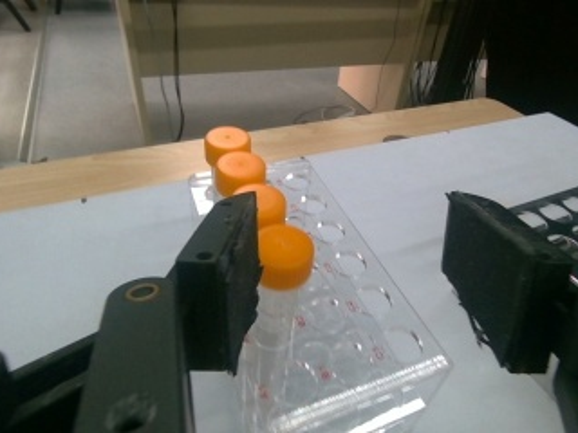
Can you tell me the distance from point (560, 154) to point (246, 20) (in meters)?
1.224

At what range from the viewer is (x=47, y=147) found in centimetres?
162.2

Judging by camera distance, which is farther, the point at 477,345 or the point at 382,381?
the point at 477,345

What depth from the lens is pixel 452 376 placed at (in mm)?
225

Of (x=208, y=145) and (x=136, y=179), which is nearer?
(x=208, y=145)

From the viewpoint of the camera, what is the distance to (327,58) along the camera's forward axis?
5.199 ft

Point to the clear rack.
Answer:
[354,359]

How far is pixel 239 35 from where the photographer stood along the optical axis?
55.60 inches

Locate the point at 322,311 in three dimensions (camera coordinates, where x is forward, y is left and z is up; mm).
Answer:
(173, -15, -42)

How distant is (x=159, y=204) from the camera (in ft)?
1.076

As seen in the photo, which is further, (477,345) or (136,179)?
(136,179)

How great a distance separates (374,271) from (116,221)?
21.2 cm

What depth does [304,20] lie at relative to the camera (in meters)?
1.456

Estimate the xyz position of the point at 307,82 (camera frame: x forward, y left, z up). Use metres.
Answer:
(2.363, -0.117, 0.812)

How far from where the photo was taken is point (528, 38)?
118.0 cm

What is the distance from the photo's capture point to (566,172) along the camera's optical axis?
16.24 inches

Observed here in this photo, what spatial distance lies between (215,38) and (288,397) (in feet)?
4.757

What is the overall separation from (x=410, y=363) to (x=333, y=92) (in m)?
2.256
